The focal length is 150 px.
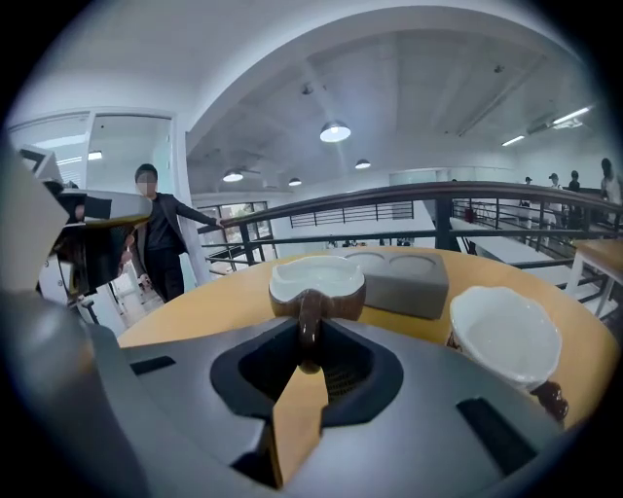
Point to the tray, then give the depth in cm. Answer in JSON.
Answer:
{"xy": [403, 283], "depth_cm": 18.5}

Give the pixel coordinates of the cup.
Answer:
(316, 285)

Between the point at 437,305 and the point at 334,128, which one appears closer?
the point at 437,305

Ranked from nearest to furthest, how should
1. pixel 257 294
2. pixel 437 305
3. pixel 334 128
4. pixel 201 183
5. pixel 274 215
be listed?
pixel 437 305, pixel 257 294, pixel 274 215, pixel 334 128, pixel 201 183

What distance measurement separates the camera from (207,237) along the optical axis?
464.2cm

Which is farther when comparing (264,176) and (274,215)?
(264,176)

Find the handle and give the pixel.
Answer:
(308, 327)

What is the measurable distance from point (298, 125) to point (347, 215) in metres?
3.850

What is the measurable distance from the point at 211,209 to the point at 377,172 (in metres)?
6.321

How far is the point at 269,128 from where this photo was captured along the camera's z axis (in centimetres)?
310.7

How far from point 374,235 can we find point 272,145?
4648mm

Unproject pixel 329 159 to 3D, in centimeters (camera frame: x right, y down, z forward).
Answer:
(68.0, -329.3, 505.0)

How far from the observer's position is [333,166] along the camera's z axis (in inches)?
207.48

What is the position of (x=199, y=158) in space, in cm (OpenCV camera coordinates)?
(-309.5, -244.6, 312.3)

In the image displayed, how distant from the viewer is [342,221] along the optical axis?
6238 mm

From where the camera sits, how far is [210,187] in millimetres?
3885

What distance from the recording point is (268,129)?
312.9cm

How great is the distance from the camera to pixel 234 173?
316.1 centimetres

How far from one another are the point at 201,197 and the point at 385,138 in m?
6.149

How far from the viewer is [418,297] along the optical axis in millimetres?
176
